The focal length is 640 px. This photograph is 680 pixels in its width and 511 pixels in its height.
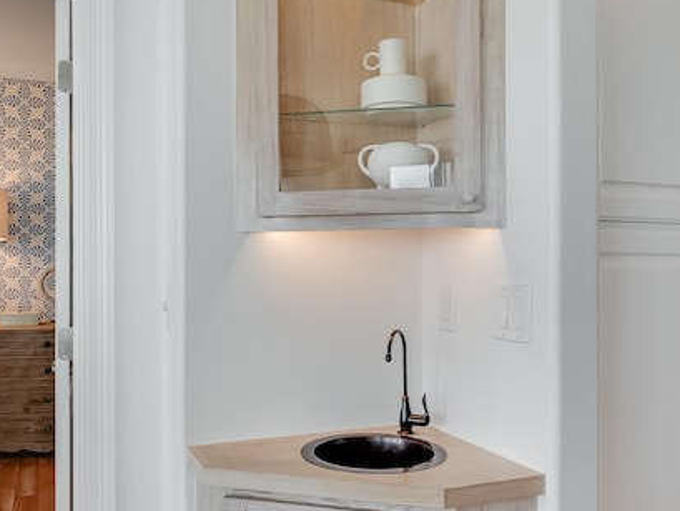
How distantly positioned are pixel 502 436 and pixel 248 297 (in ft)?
2.21

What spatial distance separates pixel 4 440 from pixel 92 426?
2.72 meters

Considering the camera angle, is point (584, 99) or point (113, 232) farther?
point (113, 232)

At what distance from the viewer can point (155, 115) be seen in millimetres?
1777

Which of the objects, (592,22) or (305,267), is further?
(305,267)

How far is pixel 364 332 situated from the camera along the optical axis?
5.62ft

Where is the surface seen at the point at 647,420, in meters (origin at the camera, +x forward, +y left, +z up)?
(1.43, -0.67, -0.36)

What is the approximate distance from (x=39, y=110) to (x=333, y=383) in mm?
3723

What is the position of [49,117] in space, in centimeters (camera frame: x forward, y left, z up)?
(445, 207, 98)

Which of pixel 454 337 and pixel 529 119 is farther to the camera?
pixel 454 337

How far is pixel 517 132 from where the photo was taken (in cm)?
140

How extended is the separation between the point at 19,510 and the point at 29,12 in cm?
252

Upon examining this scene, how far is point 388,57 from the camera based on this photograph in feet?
4.95

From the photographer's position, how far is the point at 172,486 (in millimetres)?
1630

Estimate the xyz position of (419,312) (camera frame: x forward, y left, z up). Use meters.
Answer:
(1.77, -0.22, -0.16)

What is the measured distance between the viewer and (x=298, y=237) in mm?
1627

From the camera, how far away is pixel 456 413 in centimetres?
163

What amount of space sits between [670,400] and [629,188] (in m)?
0.48

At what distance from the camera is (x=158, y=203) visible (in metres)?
1.78

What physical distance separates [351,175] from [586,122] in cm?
50

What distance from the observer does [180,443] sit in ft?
4.96
